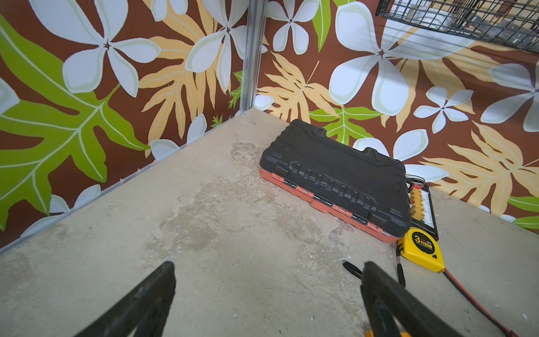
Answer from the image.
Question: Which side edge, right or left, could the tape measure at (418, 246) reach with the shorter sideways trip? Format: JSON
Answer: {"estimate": "right"}

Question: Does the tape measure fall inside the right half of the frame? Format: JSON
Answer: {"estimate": "yes"}

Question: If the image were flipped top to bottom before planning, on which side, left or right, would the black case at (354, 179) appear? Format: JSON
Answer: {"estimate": "right"}

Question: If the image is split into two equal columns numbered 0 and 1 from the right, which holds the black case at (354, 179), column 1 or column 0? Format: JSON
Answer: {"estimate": "column 0"}

